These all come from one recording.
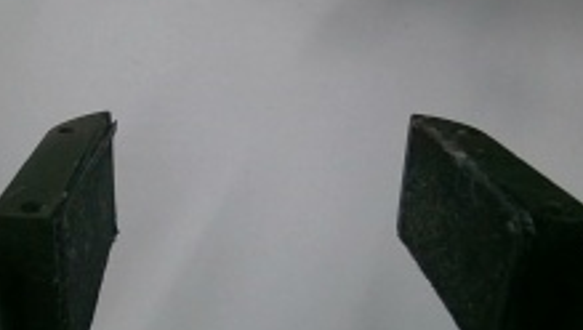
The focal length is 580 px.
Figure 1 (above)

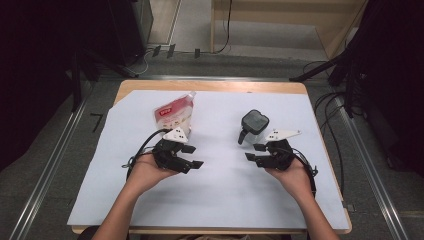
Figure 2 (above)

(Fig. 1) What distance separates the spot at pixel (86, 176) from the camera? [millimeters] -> 82 mm
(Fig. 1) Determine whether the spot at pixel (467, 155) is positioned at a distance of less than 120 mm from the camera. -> yes
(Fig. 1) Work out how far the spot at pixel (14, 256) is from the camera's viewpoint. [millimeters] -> 69 mm
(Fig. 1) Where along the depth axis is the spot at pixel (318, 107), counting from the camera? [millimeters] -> 219 mm
